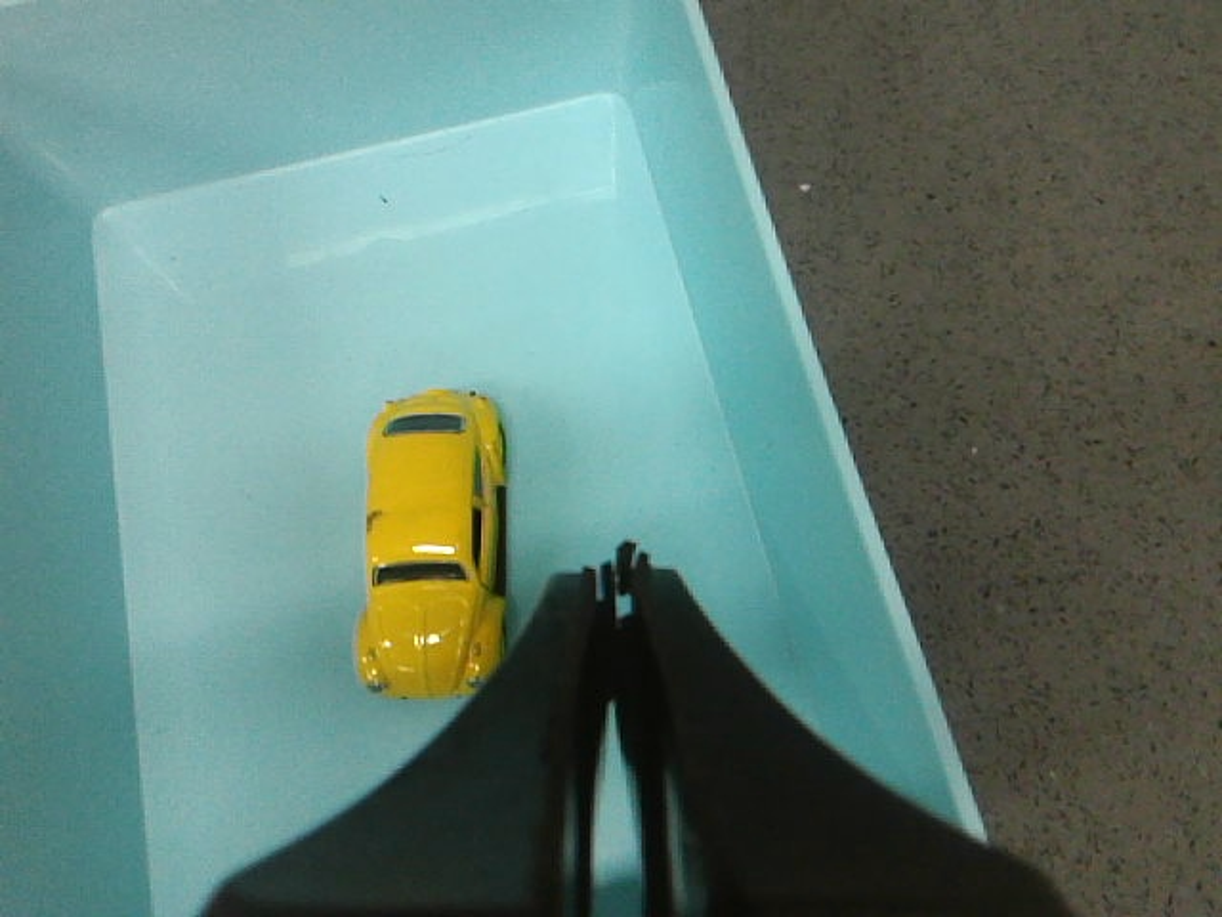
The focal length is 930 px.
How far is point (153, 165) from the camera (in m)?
0.362
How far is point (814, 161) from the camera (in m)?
0.380
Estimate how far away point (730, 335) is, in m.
0.308
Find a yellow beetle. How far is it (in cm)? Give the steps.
Position in the image: (430, 631)
Opposite edges: (427, 695), (441, 390)
Size in the image = sqrt((441 - 427)^2 + (695 - 390)^2) = 305 px
True size: about 10.0 cm
Distance = focal length * true size / size in the image = 930 * 10.0 / 305 = 30.5 cm
